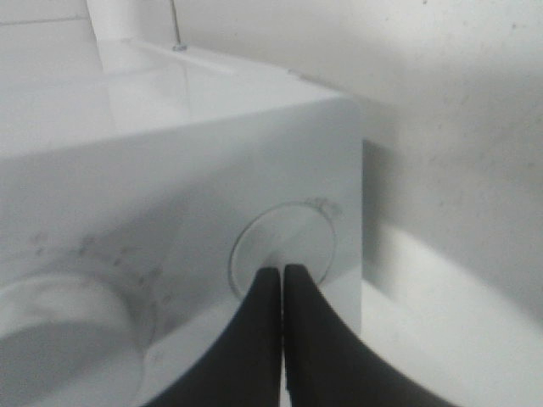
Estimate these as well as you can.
closer one (the spot at pixel (9,375), the spot at pixel (467,209))	the spot at pixel (9,375)
the spot at pixel (42,245) z-depth	8.7 cm
camera range to the spot at pixel (80,216)	9.0 cm
viewer distance to the spot at pixel (154,304)	10.4 cm
the spot at pixel (532,330) depth value	9.7 cm
